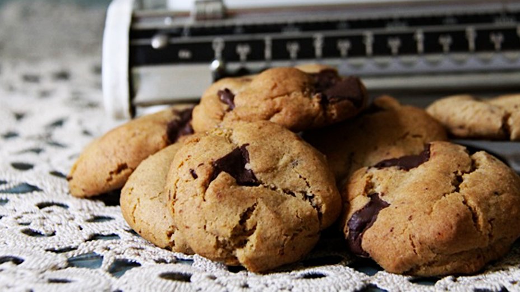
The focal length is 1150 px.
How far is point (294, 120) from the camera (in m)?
0.444
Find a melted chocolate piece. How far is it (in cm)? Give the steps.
Position in the image: (363, 222)
Edge pixels: (351, 251), (378, 194)
Size in pixels = sqrt((378 - 351)**2 + (251 - 194)**2) = 63 px
Actual size ~ 2.3 cm
Distance from the camera = focal length * actual size / size in pixels = 1150 * 2.3 / 63 = 42.0 cm
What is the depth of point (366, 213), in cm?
41.8
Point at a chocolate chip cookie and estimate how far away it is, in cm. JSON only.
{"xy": [435, 211], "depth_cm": 40.4}
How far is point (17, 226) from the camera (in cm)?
44.7
